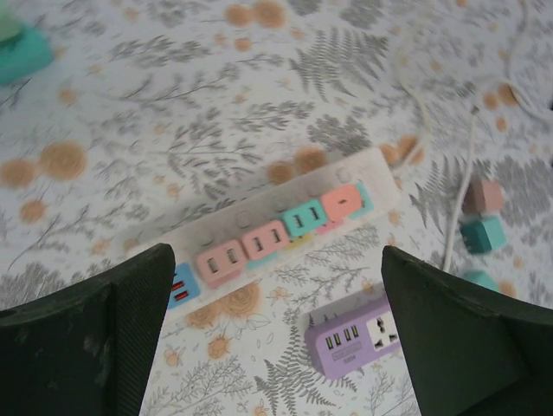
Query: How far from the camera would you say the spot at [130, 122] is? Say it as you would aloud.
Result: Three hundred fifty-three millimetres
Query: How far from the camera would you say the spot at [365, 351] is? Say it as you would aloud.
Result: Three hundred fifty-eight millimetres
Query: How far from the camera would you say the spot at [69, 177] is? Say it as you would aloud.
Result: Three hundred twenty-eight millimetres
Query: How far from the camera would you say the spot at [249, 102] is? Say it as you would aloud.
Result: Three hundred ninety-six millimetres
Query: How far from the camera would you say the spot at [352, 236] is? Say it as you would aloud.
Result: Four hundred eight millimetres
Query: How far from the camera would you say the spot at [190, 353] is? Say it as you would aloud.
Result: Three hundred thirty-six millimetres
